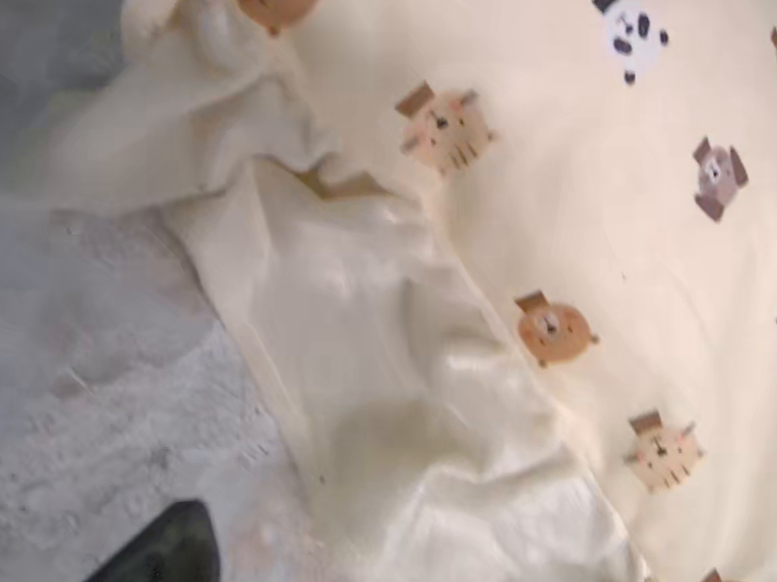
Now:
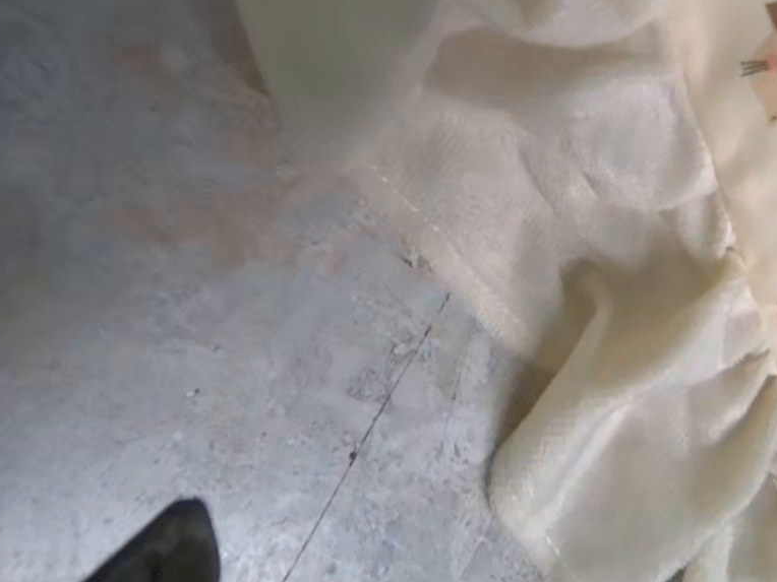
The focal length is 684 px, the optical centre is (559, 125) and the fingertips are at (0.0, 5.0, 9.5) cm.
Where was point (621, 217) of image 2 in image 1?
[570, 569]
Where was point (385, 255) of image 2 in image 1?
out of view
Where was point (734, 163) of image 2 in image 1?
[635, 521]
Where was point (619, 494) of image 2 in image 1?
out of view
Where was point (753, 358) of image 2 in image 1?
out of view
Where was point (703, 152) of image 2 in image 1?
[614, 515]
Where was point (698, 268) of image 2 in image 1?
out of view
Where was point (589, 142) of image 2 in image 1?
[535, 526]
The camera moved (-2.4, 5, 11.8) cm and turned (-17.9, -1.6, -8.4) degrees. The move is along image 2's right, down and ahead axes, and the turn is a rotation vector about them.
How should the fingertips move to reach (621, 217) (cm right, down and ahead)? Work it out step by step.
Same point in image 1: (570, 569)
Lens distortion: small, but non-square pixels can throw off triangulation
Depth by eye ≈ 19.0 cm
Right of the camera ≈ 1.7 cm
Down from the camera ≈ 2.4 cm
From the fingertips = (right, down, depth) - fingertips = (1.7, 2.4, 19.0) - (0.0, 5.0, 9.5) = (1.7, -2.6, 9.5) cm
Would closing now pinch that exact spot? no
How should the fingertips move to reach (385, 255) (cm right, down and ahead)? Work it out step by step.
Same point in image 1: out of view, so can't triangulate
Depth by eye ≈ 17.4 cm
Right of the camera ≈ -4.4 cm
Down from the camera ≈ 3.1 cm
From the fingertips = (right, down, depth) - fingertips = (-4.4, 3.1, 17.4) - (0.0, 5.0, 9.5) = (-4.4, -1.9, 7.9) cm
Would closing now pinch that exact spot? no
